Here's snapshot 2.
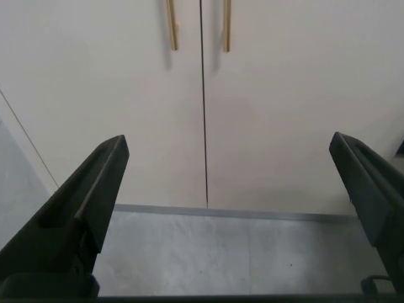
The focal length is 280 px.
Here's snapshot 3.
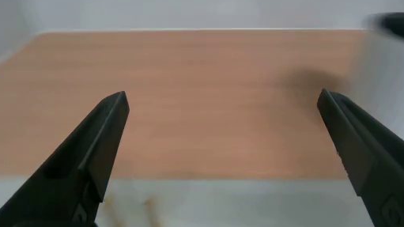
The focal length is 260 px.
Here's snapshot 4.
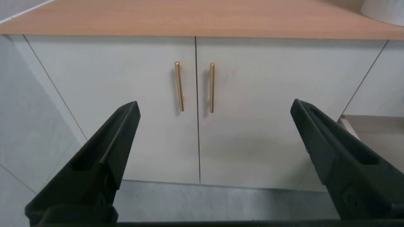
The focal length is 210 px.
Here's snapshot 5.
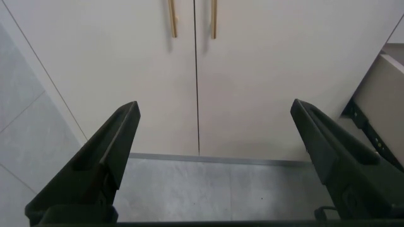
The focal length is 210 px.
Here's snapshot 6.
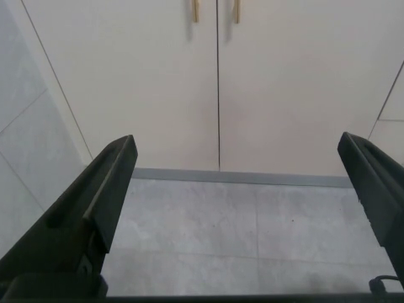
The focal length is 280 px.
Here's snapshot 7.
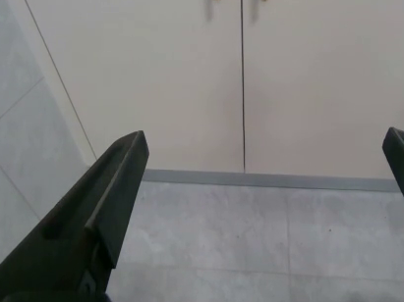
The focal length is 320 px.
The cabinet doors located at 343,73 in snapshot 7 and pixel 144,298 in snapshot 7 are 66.9 centimetres apart.
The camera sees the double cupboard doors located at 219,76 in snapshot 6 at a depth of 64.7 centimetres.
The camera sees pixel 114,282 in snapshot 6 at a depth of 73.9 centimetres.
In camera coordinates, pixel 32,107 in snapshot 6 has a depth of 67.9 centimetres.
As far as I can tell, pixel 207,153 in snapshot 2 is 61.1 centimetres from the camera.
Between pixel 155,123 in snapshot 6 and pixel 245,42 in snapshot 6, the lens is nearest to pixel 245,42 in snapshot 6.
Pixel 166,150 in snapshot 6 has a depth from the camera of 83.6 centimetres.
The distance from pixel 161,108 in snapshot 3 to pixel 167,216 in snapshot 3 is 21.0 centimetres.
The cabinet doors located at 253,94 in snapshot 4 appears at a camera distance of 53.6 centimetres.
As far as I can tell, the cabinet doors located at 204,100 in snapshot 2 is 51.6 centimetres from the camera.
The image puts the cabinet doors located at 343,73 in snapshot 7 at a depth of 61.9 centimetres.
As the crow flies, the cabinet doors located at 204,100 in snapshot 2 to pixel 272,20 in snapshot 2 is 18.1 centimetres.
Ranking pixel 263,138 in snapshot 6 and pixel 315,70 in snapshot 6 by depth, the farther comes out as pixel 263,138 in snapshot 6.
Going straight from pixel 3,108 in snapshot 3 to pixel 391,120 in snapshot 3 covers 71.3 centimetres.
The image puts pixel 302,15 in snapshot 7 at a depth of 55.9 centimetres.
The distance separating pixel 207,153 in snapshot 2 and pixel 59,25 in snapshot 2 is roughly 35.8 centimetres.
